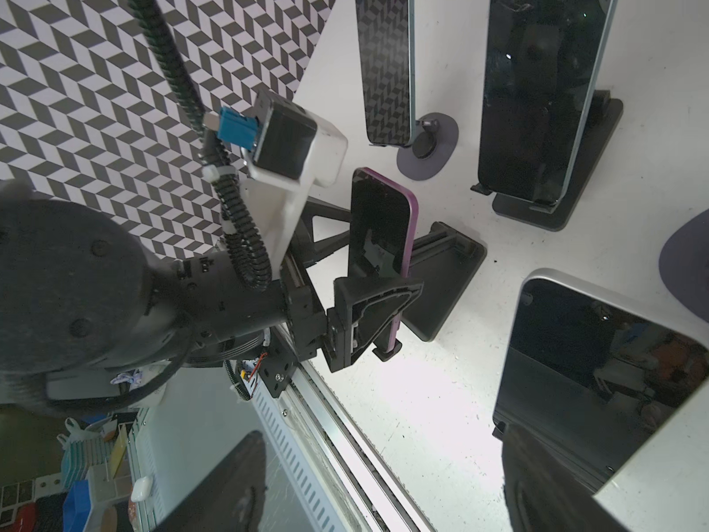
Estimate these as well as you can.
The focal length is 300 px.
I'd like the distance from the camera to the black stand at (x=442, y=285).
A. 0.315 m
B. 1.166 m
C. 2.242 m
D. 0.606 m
A. 0.315 m
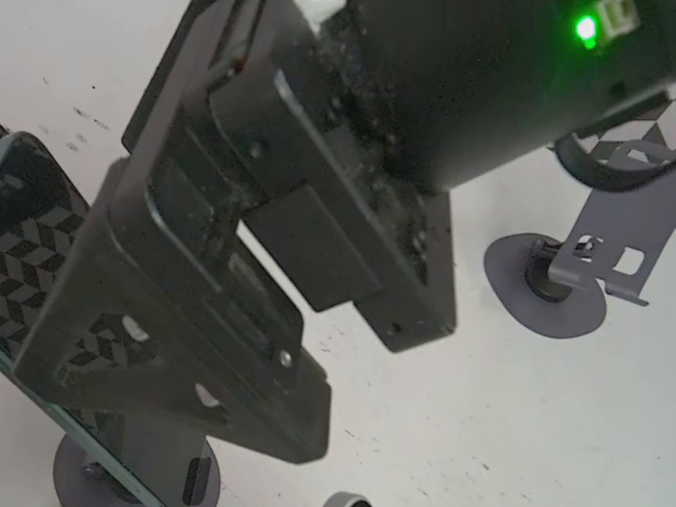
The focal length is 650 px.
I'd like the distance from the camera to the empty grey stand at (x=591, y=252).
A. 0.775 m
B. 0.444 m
B. 0.444 m
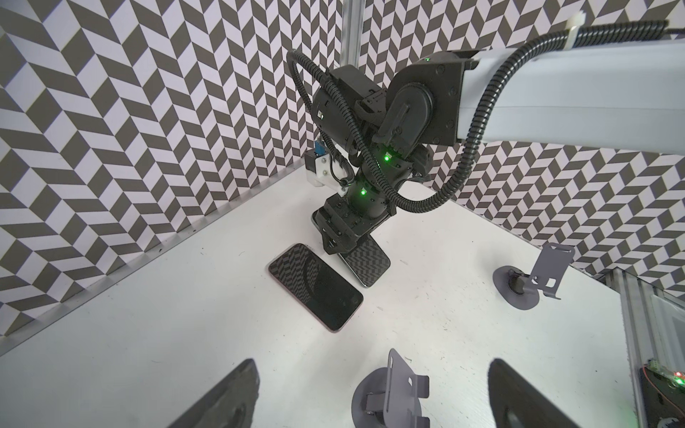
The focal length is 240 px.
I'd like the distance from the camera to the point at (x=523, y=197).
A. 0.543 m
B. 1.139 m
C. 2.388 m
A. 0.543 m
